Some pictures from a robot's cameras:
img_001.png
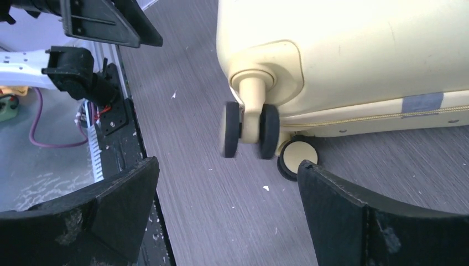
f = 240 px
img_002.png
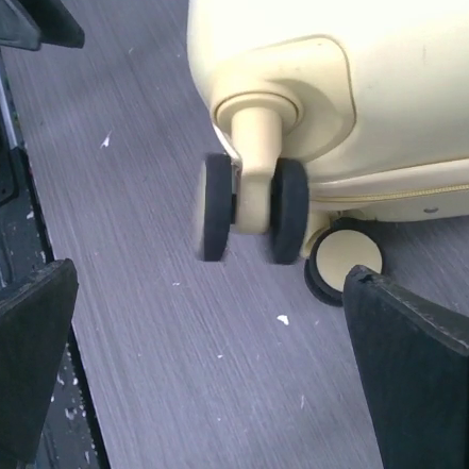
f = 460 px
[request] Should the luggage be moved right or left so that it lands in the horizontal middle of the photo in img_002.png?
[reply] left
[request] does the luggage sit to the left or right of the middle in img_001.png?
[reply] right
